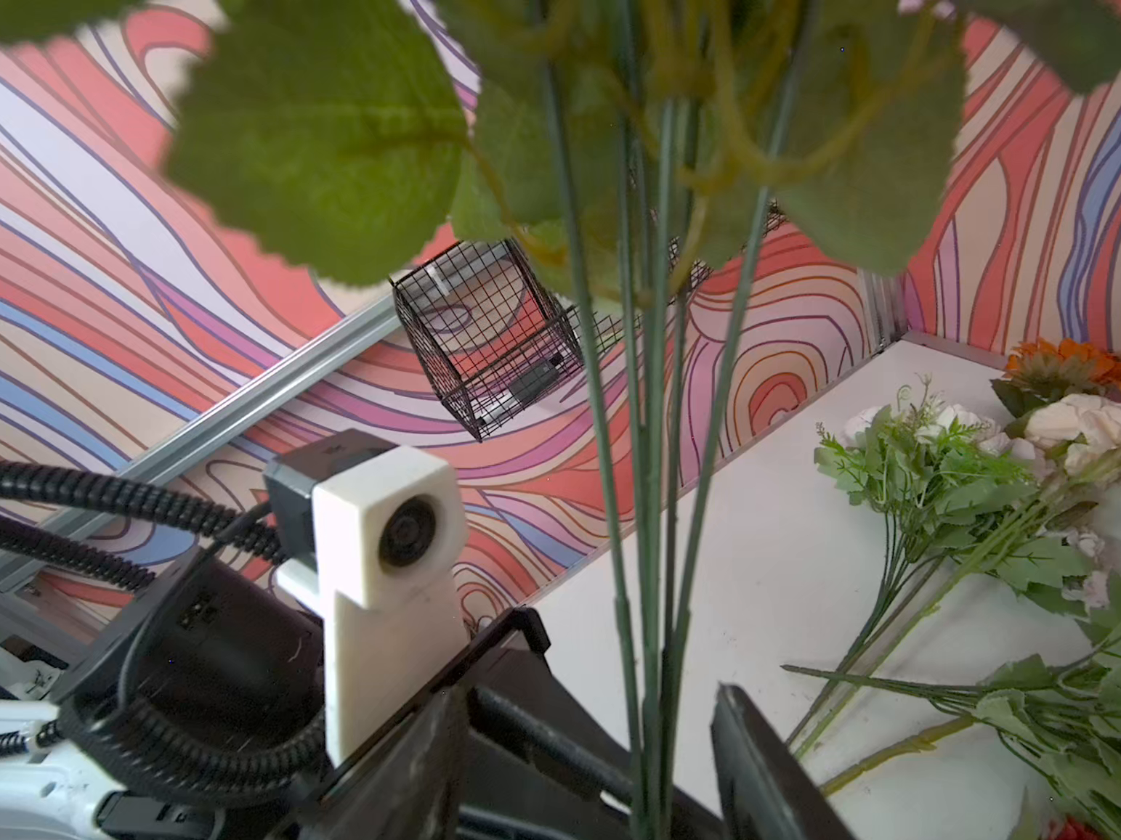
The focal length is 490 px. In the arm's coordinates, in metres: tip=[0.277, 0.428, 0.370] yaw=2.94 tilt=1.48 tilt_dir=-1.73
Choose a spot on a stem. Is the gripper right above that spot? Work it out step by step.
Stem: at (918, 742)
Going straight down, the gripper lands at: (631, 773)
Offset right in the image ~ 0.100 m
Offset up in the image ~ 0.123 m
Image right, in the arm's axes = (cos(yaw), sin(yaw)) = (cos(2.94), sin(2.94)) = (-0.980, 0.200)
Image up, in the arm's axes = (-sin(yaw), cos(yaw)) = (-0.200, -0.980)
Move = offset right * image right + offset up * image up = 0.100 * (-0.980, 0.200) + 0.123 * (-0.200, -0.980) = (-0.123, -0.101) m
Target = tip + move = (0.277, 0.428) + (-0.123, -0.101) = (0.154, 0.327) m
Length of the move = sqrt((-0.123)**2 + (-0.101)**2) = 0.159 m
Lined up (within 0.02 m)? 0.159 >= 0.02, so no
